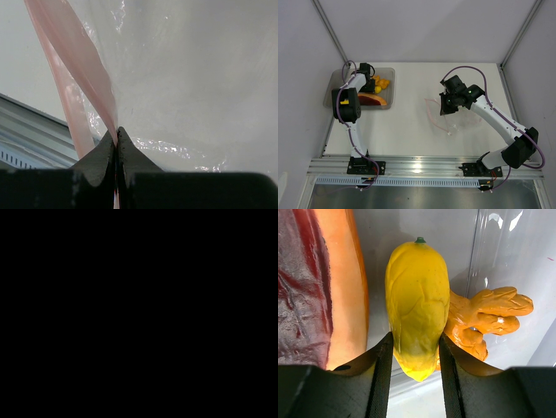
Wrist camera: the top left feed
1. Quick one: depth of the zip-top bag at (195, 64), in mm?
305 millimetres
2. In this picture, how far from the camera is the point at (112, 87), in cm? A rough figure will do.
35 centimetres
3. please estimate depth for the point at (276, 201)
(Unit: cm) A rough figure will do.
3 centimetres
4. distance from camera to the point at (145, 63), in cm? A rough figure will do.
32 centimetres
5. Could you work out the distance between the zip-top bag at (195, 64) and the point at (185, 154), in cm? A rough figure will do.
14 centimetres
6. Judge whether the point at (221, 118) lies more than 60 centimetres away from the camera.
nope
